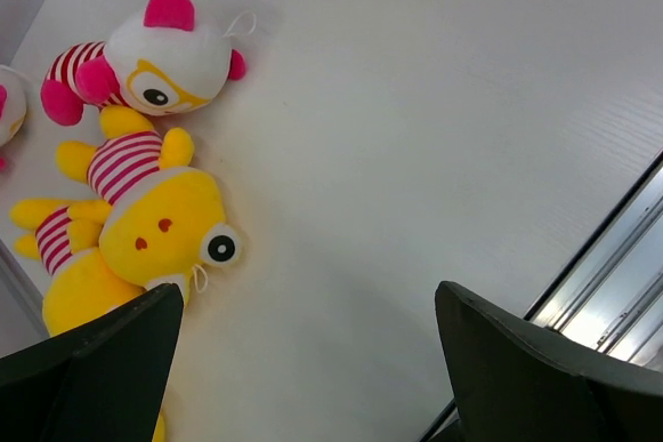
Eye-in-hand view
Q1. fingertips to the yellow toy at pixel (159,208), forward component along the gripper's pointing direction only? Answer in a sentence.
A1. In the pointing direction, the distance still to close between the jaws and the yellow toy at pixel (159,208) is 17.5 cm.

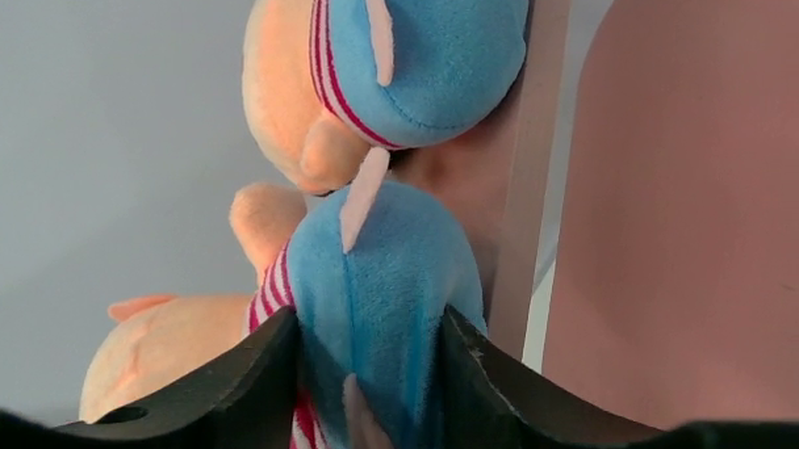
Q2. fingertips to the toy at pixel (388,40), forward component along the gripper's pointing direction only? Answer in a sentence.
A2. In the pointing direction, the distance still to close between the jaws and the toy at pixel (388,40) is 7.2 cm.

